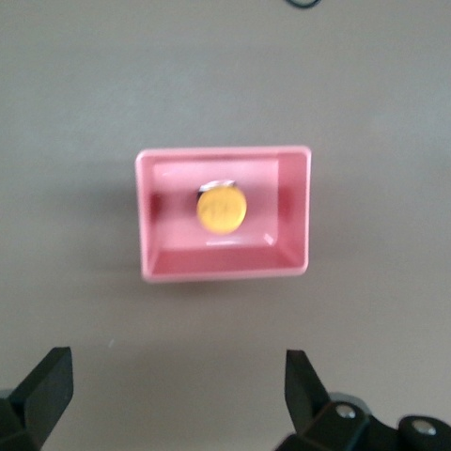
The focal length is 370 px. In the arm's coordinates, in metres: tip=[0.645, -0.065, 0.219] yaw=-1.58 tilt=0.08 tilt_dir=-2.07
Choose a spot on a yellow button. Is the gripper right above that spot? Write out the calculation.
Yellow button: at (221, 204)
Going straight down, the gripper lands at: (179, 263)
Error right in the picture ≈ 0.035 m
Error up in the picture ≈ 0.056 m
Picture right, in the arm's axes = (cos(yaw), sin(yaw)) = (cos(-1.58), sin(-1.58)) = (-0.009, -1.000)
Picture up, in the arm's axes = (-sin(yaw), cos(yaw)) = (1.000, -0.009)
Move = error right × picture right + error up × picture up = 0.035 × (-0.009, -1.000) + 0.056 × (1.000, -0.009) = (0.056, -0.036) m
New position = tip + move = (0.645, -0.065) + (0.056, -0.036) = (0.701, -0.101) m
Distance to move = √(0.056² + (-0.036)²) = 0.067 m
Lined up (within 0.02 m)? 0.067 ≥ 0.02, so no
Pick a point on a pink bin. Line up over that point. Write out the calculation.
Pink bin: at (267, 246)
Going straight down, the gripper lands at: (179, 263)
Error right in the picture ≈ 0.093 m
Error up in the picture ≈ 0.004 m
Picture right, in the arm's axes = (cos(yaw), sin(yaw)) = (cos(-1.58), sin(-1.58)) = (-0.009, -1.000)
Picture up, in the arm's axes = (-sin(yaw), cos(yaw)) = (1.000, -0.009)
Move = error right × picture right + error up × picture up = 0.093 × (-0.009, -1.000) + 0.004 × (1.000, -0.009) = (0.003, -0.093) m
New position = tip + move = (0.645, -0.065) + (0.003, -0.093) = (0.648, -0.158) m
Distance to move = √(0.003² + (-0.093)²) = 0.093 m
Lined up already (within 0.02 m)? 0.093 ≥ 0.02, so no
